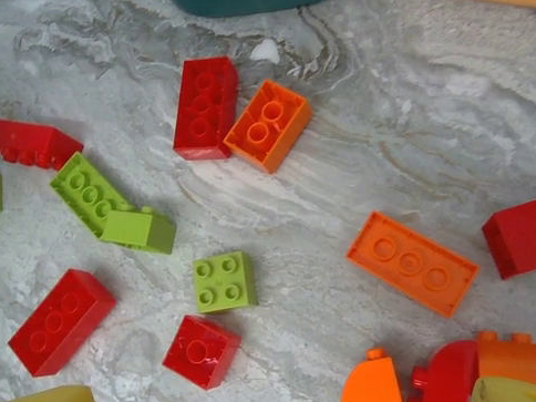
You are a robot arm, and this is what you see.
1. If I drag the glossy red brick at (208, 80) straight toward the orange brick at (389, 249), which way does it move in the image, left or right?
right
2. After turning the image 90 degrees clockwise, is the orange brick at (389, 249) above or below the small red plastic brick at (79, 303)?
below
3. If this image were shown on a transparent display and viewed from its back, is the glossy red brick at (208, 80) to the right or left of the small red plastic brick at (79, 303)?
left
4. Measuring in pixels up from the bottom edge of the photo, is the small red plastic brick at (79, 303) at a greater height than the glossy red brick at (208, 80)?
no
